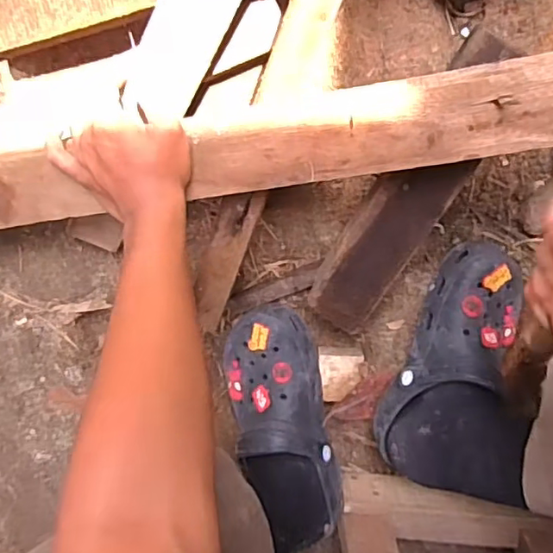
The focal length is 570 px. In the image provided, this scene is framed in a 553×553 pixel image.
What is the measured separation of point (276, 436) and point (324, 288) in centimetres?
15.9

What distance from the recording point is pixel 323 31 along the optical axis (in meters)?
0.43

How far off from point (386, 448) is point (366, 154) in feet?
1.08

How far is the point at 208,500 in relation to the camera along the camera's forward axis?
0.32 m

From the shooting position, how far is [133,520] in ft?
0.92

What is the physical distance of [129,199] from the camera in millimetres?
450

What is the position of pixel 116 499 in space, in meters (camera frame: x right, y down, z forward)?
(-0.074, 0.098, 0.283)

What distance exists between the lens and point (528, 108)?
1.336ft

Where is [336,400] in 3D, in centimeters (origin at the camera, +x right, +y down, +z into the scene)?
(6.8, 13.1, 67.5)

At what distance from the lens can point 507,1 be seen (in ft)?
1.85

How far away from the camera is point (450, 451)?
56.7 centimetres

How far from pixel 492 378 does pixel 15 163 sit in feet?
1.59

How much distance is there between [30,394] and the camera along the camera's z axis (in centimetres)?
71.5

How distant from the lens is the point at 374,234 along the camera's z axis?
537 millimetres

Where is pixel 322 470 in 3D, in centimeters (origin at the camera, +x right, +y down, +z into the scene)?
(4.8, 19.5, 64.5)

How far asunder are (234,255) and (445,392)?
244mm
